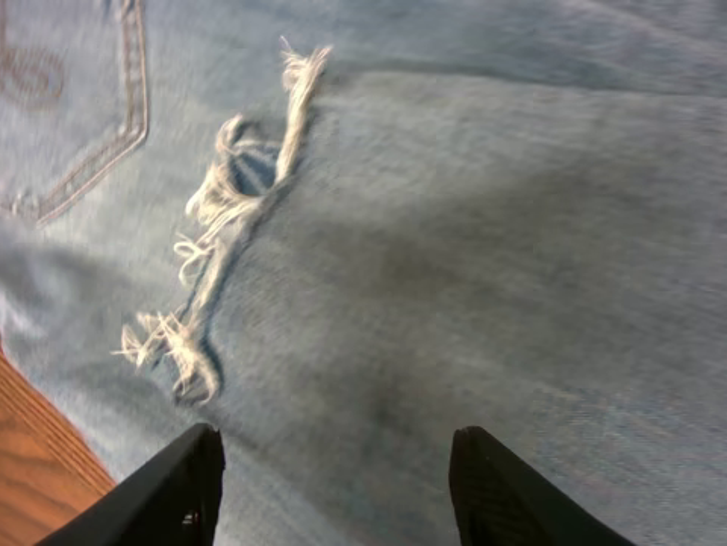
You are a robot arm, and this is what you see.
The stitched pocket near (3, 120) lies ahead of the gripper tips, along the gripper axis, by 17.2 cm.
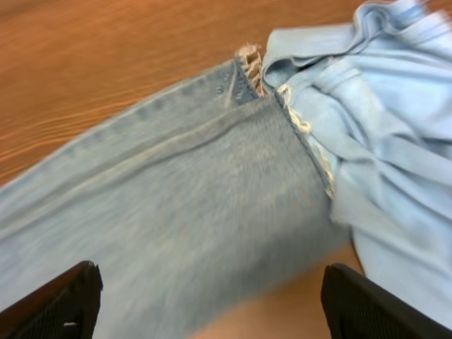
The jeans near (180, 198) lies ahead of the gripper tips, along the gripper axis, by 14.4 cm.
